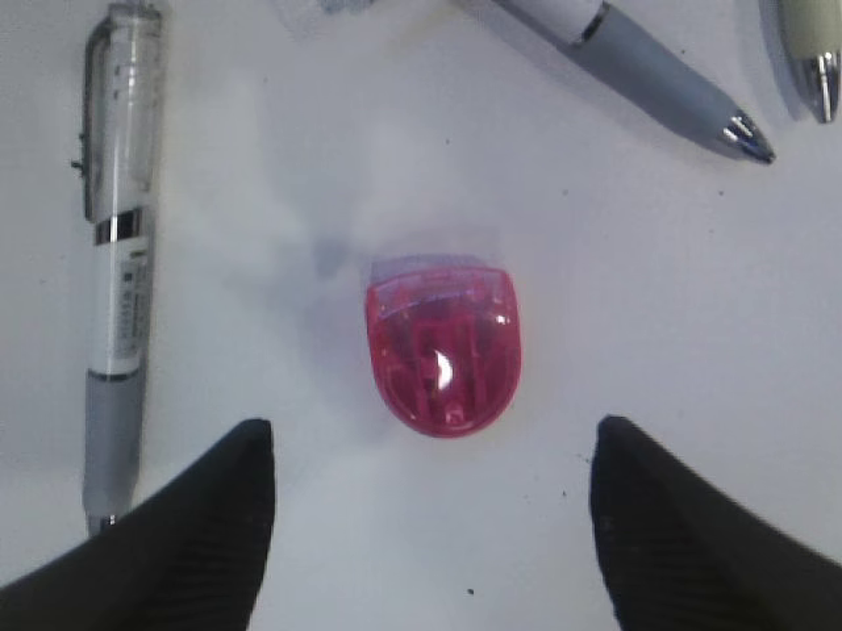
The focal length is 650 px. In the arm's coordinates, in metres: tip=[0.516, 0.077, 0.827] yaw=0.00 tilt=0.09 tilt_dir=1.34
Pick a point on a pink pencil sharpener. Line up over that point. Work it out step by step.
Pink pencil sharpener: at (444, 345)
Where the gripper would land: (428, 385)
Offset right in the image ~ 0.003 m
Offset up in the image ~ 0.010 m
Image right, in the arm's axes = (cos(yaw), sin(yaw)) = (cos(0.00), sin(0.00)) = (1.000, 0.000)
Image up, in the arm's axes = (-sin(yaw), cos(yaw)) = (0.000, 1.000)
Move = offset right * image right + offset up * image up = 0.003 * (1.000, 0.000) + 0.010 * (0.000, 1.000) = (0.003, 0.010) m
Goal = tip + move = (0.516, 0.077) + (0.003, 0.010) = (0.519, 0.087) m
Distance to move = sqrt(0.003**2 + 0.010**2) = 0.010 m
Lined up already (within 0.02 m)? 0.010 < 0.02, so yes
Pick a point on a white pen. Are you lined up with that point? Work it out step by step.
White pen: at (120, 263)
Where the gripper would land: (428, 385)
Offset right in the image ~ -0.072 m
Offset up in the image ~ 0.028 m
Image right, in the arm's axes = (cos(yaw), sin(yaw)) = (cos(0.00), sin(0.00)) = (1.000, 0.000)
Image up, in the arm's axes = (-sin(yaw), cos(yaw)) = (0.000, 1.000)
Move = offset right * image right + offset up * image up = -0.072 * (1.000, 0.000) + 0.028 * (0.000, 1.000) = (-0.072, 0.028) m
Goal = tip + move = (0.516, 0.077) + (-0.072, 0.028) = (0.444, 0.105) m
Distance to move = sqrt((-0.072)**2 + 0.028**2) = 0.077 m
Lined up (within 0.02 m)? 0.077 >= 0.02, so no
